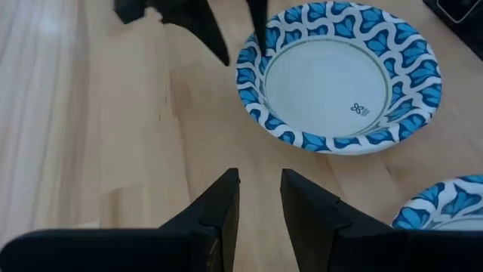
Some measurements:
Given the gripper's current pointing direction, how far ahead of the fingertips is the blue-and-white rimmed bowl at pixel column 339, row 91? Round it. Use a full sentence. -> Measured along the approach axis, the fingertips are short of the blue-and-white rimmed bowl at pixel column 339, row 91 by 0.17 meters.
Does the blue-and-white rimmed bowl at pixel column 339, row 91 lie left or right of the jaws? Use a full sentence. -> The blue-and-white rimmed bowl at pixel column 339, row 91 lies to the gripper's right.
